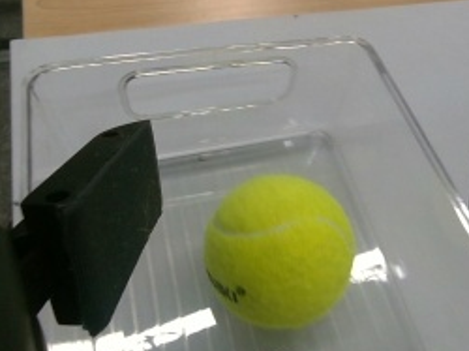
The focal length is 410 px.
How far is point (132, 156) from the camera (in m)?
0.088
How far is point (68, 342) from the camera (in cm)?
17.9
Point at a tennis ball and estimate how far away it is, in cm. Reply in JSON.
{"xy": [282, 248], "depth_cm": 14.9}
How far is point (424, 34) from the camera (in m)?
0.337
